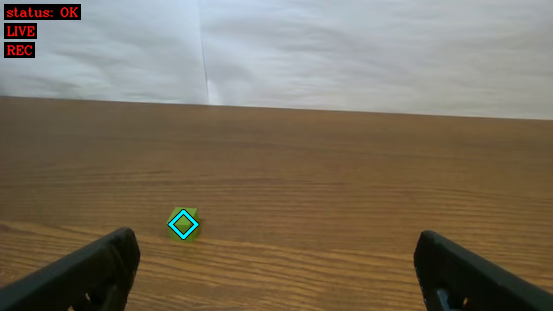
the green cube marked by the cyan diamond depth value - 0.305 m.
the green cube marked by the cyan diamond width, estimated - 0.036 m.
